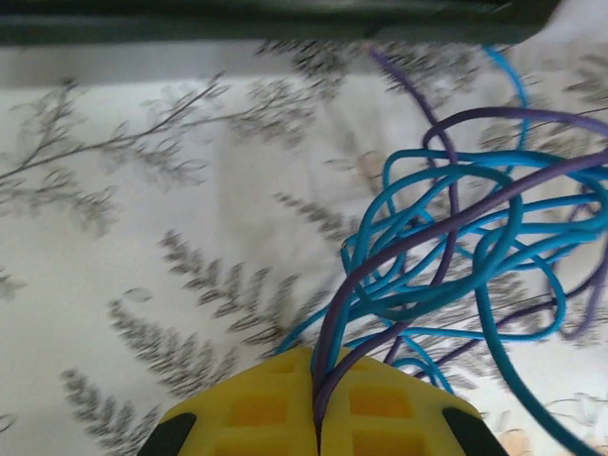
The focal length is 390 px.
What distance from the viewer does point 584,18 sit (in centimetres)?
12.4

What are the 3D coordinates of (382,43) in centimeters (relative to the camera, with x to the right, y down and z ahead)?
(2.2, -5.1, 10.5)

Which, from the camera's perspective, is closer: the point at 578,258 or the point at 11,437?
the point at 11,437

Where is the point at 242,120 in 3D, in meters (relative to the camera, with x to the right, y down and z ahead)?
(-0.015, -0.027, 0.096)

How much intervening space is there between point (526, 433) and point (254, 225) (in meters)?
0.11

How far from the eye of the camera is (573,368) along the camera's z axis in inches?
4.98

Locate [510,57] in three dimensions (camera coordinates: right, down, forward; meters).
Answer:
(0.064, -0.053, 0.117)

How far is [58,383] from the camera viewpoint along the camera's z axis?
87 millimetres

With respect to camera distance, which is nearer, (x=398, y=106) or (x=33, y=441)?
(x=33, y=441)

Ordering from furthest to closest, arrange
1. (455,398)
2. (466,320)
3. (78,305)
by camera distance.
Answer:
(466,320)
(78,305)
(455,398)

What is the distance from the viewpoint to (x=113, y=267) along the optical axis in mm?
89

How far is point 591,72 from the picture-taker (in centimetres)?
12.5

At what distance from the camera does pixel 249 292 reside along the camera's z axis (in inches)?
3.83

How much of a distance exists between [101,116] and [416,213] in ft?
0.26

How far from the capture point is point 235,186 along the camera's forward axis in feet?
0.31

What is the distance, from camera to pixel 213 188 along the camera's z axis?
94mm

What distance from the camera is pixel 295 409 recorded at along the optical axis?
6.5 cm

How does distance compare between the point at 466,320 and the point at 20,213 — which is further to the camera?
the point at 466,320

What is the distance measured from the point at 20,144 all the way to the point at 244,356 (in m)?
0.07

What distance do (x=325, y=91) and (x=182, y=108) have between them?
1.44 inches

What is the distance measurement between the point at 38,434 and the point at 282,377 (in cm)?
5.8

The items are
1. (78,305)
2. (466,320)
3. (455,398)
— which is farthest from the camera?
(466,320)

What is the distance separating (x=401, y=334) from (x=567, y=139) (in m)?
0.09
